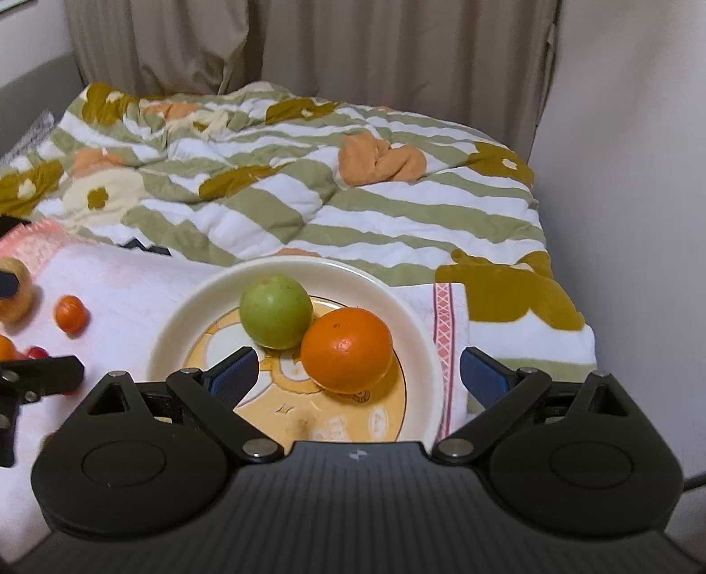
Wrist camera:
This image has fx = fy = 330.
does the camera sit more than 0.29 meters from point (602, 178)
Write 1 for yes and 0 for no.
1
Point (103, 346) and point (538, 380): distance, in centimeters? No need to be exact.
31 centimeters
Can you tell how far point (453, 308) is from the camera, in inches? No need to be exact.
11 inches
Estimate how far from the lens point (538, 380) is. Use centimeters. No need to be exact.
8 centimeters
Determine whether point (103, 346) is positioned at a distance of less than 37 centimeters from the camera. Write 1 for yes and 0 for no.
1
